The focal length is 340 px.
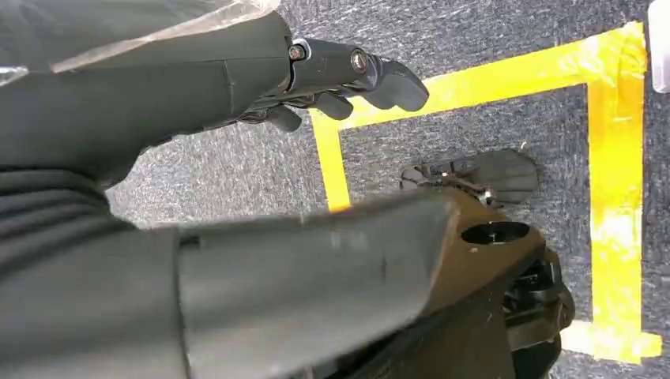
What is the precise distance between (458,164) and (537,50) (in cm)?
21.1

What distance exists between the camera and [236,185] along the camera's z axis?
0.919 m

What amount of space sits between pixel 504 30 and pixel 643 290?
1.499 feet

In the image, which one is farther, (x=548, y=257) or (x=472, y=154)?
(x=472, y=154)

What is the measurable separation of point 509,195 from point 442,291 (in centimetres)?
46.6

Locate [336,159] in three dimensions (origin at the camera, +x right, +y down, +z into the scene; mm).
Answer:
(-10, -70, 735)

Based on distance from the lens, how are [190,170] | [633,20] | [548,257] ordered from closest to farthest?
[548,257] < [633,20] < [190,170]

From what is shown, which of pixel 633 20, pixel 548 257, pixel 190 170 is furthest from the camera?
pixel 190 170

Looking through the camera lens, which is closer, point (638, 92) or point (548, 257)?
point (548, 257)

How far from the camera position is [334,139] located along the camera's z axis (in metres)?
0.726

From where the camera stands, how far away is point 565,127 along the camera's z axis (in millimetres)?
514

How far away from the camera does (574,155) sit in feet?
1.694

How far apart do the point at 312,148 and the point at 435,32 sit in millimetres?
344

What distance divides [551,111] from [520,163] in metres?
0.090

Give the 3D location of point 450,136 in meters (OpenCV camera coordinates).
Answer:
(0.196, -0.098, 0.603)

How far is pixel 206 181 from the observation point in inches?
38.52

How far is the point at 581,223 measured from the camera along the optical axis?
53.4cm

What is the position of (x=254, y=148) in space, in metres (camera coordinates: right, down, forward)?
(-0.217, -0.109, 0.856)

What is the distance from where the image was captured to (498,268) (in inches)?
7.50

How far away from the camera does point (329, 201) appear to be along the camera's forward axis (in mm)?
770

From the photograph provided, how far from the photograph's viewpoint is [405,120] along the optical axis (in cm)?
63.8

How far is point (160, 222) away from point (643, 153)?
1.247 metres

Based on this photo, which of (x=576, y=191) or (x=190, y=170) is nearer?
(x=576, y=191)
